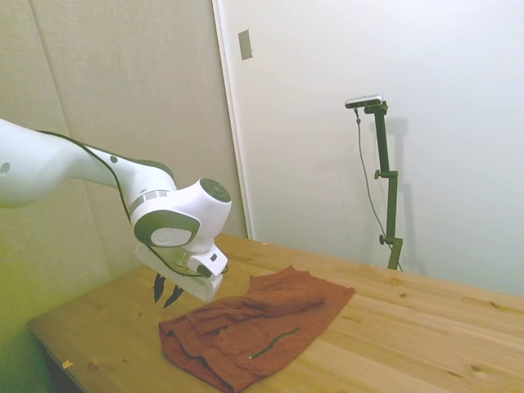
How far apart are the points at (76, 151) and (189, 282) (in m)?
0.343
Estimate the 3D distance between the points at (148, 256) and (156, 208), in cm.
20.6
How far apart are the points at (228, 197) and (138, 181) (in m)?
0.167
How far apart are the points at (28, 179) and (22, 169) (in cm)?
1.4
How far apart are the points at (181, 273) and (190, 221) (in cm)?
17.8
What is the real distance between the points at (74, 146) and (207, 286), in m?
0.365
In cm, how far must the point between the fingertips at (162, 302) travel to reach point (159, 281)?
7.1
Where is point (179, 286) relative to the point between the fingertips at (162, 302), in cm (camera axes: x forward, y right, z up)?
-5.1, 5.4, 5.1
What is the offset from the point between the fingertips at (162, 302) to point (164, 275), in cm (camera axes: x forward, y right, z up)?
-5.9, 2.4, 7.8
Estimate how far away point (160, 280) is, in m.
0.721
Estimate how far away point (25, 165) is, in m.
0.391
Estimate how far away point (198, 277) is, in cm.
67.8
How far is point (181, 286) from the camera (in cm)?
69.9
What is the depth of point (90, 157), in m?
0.529
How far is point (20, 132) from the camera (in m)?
0.403
